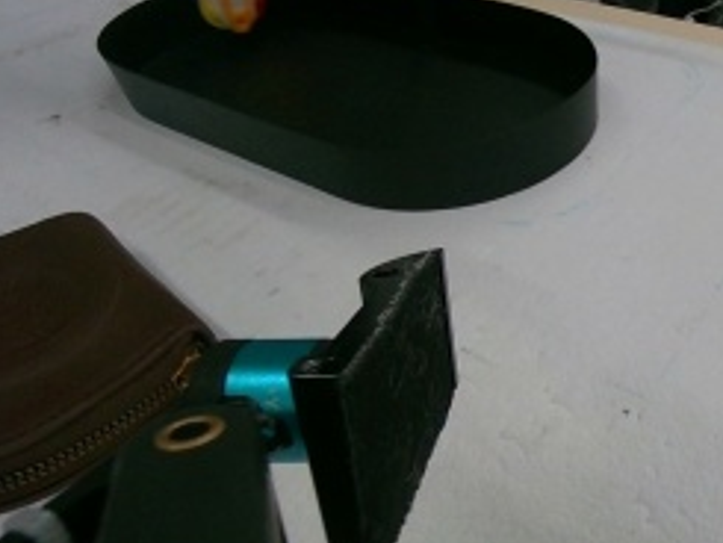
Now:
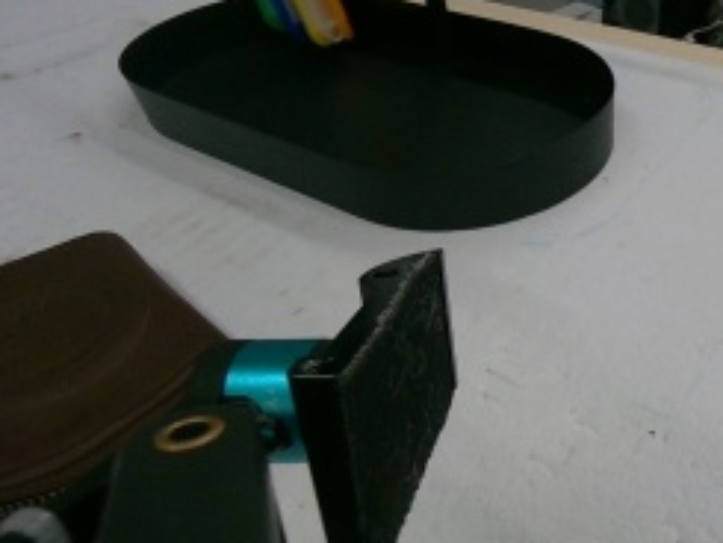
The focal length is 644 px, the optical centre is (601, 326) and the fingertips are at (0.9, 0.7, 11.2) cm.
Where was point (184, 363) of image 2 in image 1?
[155, 342]
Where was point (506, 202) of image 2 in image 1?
[486, 181]
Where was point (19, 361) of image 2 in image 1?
out of view
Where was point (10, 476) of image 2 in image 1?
out of view
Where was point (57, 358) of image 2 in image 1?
[26, 338]
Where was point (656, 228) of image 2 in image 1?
[638, 206]
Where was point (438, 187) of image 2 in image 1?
[415, 165]
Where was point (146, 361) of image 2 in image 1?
[116, 341]
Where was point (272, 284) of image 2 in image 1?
[249, 265]
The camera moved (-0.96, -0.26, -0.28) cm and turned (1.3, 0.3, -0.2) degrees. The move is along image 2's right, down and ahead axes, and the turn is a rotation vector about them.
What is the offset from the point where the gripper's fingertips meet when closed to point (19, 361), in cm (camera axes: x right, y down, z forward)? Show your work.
In image 1: out of view, so can't triangulate
Estimated depth ≈ 19.4 cm
Right of the camera ≈ -17.7 cm
Down from the camera ≈ 1.1 cm
From the fingertips = (right, down, depth) - fingertips = (-17.7, 1.1, 19.4) - (0.9, 0.7, 11.2) = (-18.6, 0.4, 8.2) cm
Between the fingers? no
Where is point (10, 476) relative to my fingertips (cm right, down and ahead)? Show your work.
In image 1: out of view, so can't triangulate
Estimated depth ≈ 16.9 cm
Right of the camera ≈ -15.7 cm
Down from the camera ≈ 4.0 cm
From the fingertips = (right, down, depth) - fingertips = (-15.7, 4.0, 16.9) - (0.9, 0.7, 11.2) = (-16.6, 3.3, 5.7) cm
Between the fingers? no
